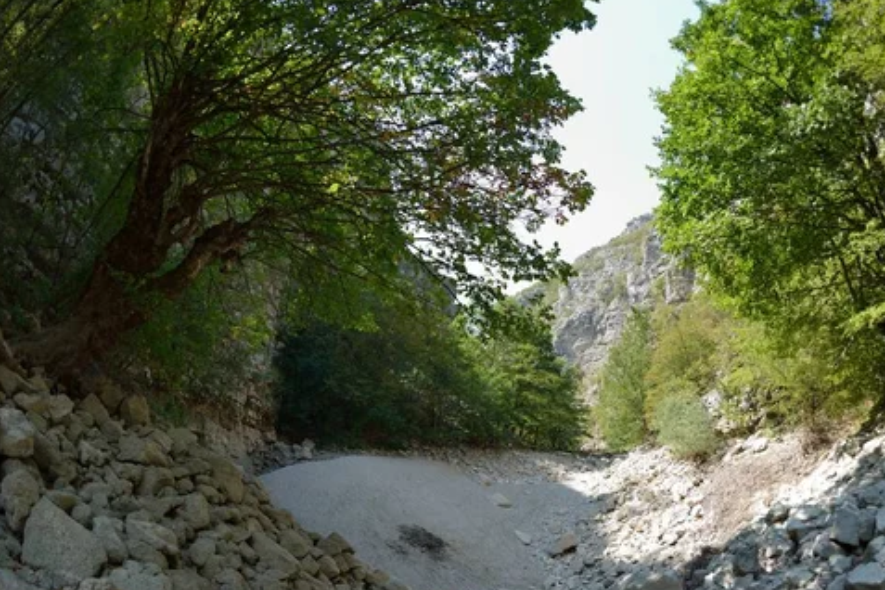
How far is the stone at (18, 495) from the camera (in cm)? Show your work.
Opposite edges: (20, 467), (20, 531)
Actual size: about 37.2 cm
Size in pixels = 531 - 467 = 64 px
Focal length: about 740 px
Distance = focal length * actual size / size in pixels = 740 * 37.2 / 64 = 430.1 cm
